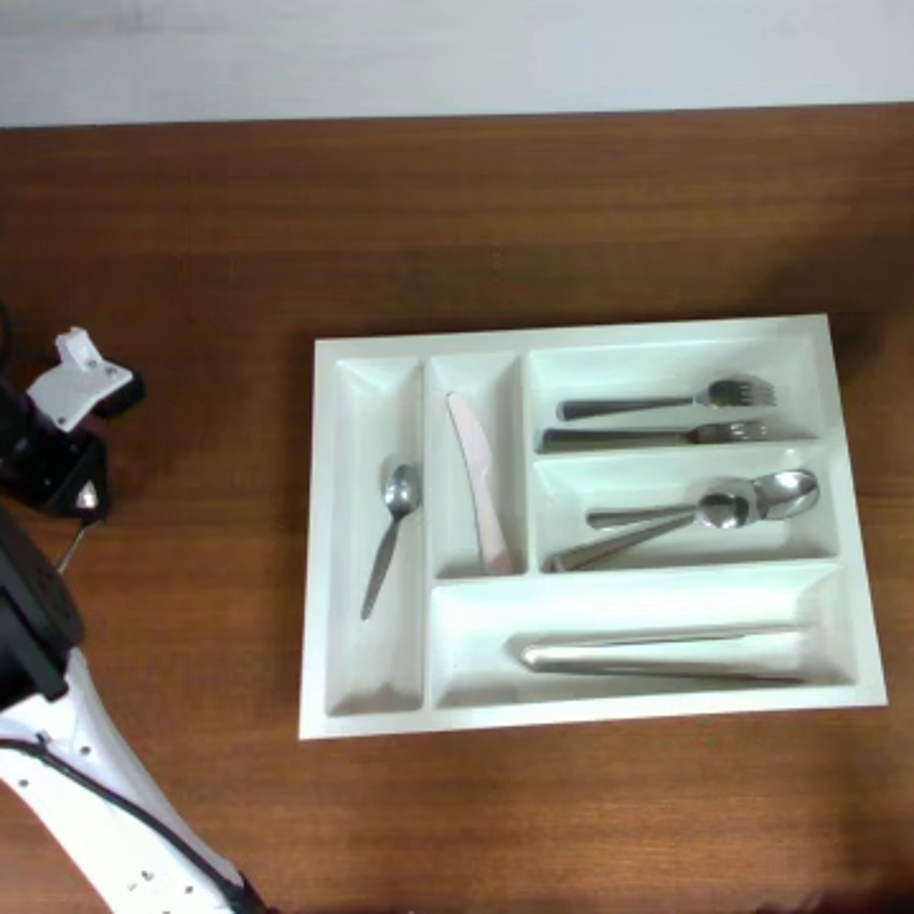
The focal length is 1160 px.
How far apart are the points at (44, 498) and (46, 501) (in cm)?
0.3
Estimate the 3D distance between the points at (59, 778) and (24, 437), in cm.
31.0
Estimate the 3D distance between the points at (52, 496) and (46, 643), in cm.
29.6
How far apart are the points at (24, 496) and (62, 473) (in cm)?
3.1
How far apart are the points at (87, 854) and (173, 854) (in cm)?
4.6
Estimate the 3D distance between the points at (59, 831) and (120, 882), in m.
0.046
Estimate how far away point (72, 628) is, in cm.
59.8
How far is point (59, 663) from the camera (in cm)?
59.0
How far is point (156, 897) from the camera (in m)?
0.644
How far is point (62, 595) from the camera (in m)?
0.611
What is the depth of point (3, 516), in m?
0.585
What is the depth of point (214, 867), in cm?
69.1
